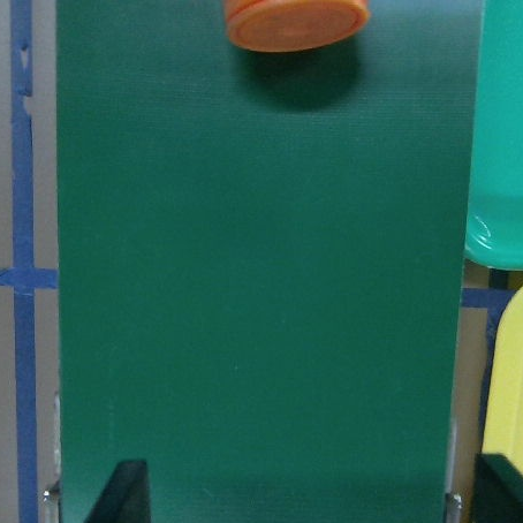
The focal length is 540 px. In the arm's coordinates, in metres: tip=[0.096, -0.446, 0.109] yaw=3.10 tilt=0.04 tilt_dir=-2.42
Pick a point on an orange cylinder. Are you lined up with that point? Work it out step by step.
Orange cylinder: pixel (262, 25)
Where the gripper would land: (296, 418)
Gap right in the picture: about -0.012 m
Gap up in the picture: about 0.134 m
Picture right, in the arm's axes = (cos(yaw), sin(yaw)) = (cos(3.10), sin(3.10)) = (-0.999, 0.042)
Picture up, in the arm's axes = (-sin(yaw), cos(yaw)) = (-0.042, -0.999)
Move = gap right * picture right + gap up * picture up = -0.012 * (-0.999, 0.042) + 0.134 * (-0.042, -0.999) = (0.006, -0.134) m
Target = tip + move = (0.096, -0.446) + (0.006, -0.134) = (0.102, -0.580) m
Length of the move = sqrt(0.006^2 + (-0.134)^2) = 0.134 m
Lined up (within 0.02 m)? 0.134 >= 0.02, so no
